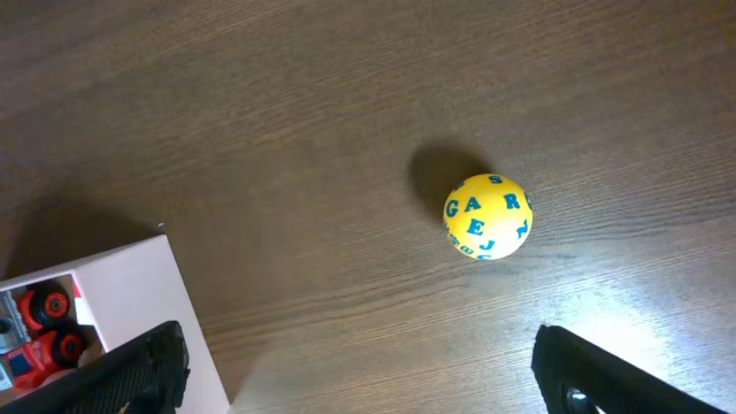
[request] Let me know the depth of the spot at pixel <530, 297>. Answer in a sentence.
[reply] From the look of it, the spot at pixel <530, 297> is 33.3 centimeters from the camera.
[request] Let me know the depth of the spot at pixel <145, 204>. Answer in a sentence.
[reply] From the look of it, the spot at pixel <145, 204> is 34.5 centimeters from the camera.
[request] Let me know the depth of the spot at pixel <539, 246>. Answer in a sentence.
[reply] From the look of it, the spot at pixel <539, 246> is 32.5 centimeters from the camera.
